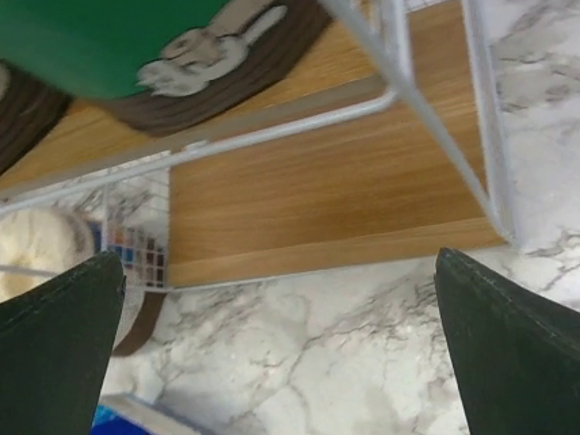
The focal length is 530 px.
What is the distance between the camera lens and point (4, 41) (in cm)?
12.0

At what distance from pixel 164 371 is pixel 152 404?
30mm

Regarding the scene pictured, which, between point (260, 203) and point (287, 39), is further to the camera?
point (260, 203)

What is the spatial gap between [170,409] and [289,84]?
1.269ft

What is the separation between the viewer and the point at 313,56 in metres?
0.15

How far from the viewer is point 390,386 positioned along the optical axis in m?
0.38

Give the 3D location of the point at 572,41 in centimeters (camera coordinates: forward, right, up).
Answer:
(35.6, 19.5, 12.2)

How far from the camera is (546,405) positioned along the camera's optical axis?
82mm

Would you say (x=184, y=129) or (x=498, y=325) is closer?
(x=498, y=325)

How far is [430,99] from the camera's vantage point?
39.1 centimetres

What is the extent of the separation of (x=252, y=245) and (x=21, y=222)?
0.19m

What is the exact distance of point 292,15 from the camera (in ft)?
0.45

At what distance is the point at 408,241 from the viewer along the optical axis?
1.246 ft

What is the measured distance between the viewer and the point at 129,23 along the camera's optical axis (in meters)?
0.12

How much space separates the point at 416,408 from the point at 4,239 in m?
0.34

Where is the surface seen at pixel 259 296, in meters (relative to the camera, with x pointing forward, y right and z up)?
(0.443, -0.025, -0.064)

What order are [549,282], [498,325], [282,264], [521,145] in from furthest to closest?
[282,264] > [521,145] > [549,282] > [498,325]

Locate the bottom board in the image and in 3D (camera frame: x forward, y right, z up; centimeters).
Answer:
[323,189], at (42.1, 2.6, 2.3)
